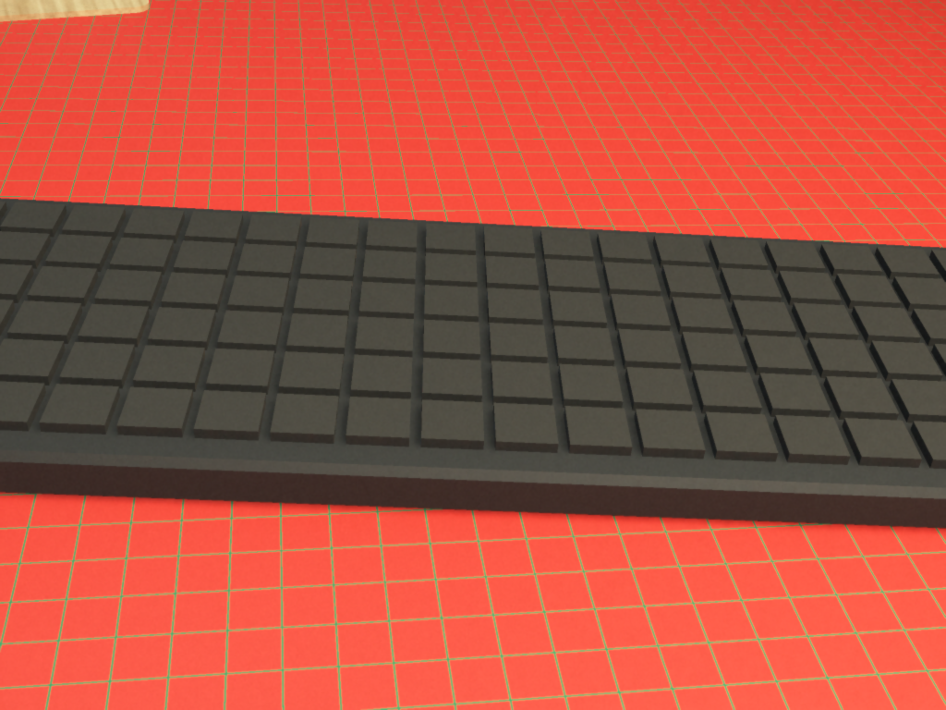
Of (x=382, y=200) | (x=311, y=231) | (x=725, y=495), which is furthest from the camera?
(x=382, y=200)

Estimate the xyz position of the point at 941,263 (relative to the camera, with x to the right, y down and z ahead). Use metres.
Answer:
(0.156, -0.030, 0.391)

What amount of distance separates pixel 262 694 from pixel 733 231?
0.851 feet

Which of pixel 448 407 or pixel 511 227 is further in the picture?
pixel 511 227

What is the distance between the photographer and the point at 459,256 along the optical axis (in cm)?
37.3

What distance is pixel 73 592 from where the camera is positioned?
0.890ft

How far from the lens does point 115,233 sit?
373 mm

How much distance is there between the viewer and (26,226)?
0.369 m

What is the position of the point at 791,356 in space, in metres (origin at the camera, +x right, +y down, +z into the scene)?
(0.092, 0.000, 0.340)

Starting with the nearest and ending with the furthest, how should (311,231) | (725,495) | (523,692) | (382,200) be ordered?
1. (523,692)
2. (725,495)
3. (311,231)
4. (382,200)

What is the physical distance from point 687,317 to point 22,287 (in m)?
0.196

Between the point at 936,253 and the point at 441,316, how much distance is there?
174 millimetres

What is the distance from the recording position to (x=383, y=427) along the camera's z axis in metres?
0.301

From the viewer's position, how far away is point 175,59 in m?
0.529

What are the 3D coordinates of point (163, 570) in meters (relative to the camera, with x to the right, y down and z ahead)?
(-0.073, 0.051, 0.278)

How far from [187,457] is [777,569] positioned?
14.9 centimetres

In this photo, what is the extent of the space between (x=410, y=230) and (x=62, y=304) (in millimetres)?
111

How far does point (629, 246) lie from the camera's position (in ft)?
1.266

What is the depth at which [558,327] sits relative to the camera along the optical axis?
0.344m

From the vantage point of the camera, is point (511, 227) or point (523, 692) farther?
point (511, 227)

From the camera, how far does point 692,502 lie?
0.985 feet

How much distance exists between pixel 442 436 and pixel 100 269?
128 mm
